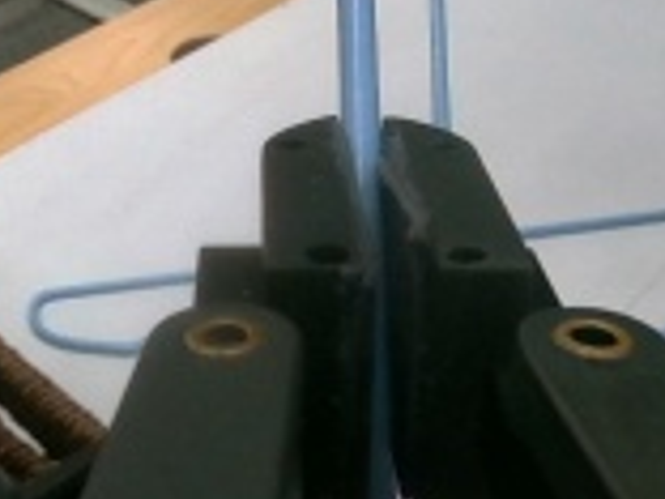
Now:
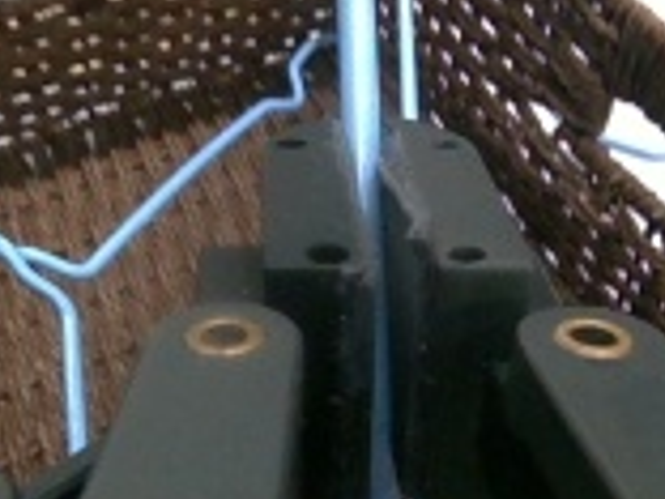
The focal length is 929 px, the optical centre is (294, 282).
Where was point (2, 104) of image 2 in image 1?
out of view
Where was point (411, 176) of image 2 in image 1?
on the gripper
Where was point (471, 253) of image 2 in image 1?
on the gripper
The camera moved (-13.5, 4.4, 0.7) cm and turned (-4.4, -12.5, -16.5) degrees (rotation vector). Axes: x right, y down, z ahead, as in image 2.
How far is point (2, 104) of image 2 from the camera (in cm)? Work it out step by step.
In image 1: out of view, so can't triangulate
Depth by eye ≈ 35.8 cm
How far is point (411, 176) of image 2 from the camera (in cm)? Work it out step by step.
In image 1: it moves with the camera, so can't triangulate
Depth by eye ≈ 10.1 cm
